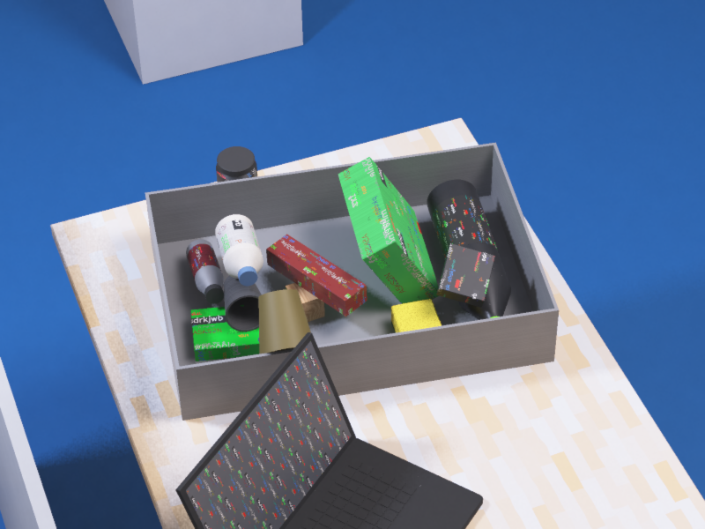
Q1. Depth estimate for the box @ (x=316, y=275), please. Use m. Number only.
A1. 3.05

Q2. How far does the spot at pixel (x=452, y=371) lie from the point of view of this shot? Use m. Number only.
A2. 3.00

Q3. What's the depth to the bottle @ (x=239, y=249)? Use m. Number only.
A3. 3.02

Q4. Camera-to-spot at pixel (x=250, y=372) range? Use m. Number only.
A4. 2.91

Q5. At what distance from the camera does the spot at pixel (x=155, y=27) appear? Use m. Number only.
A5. 4.40

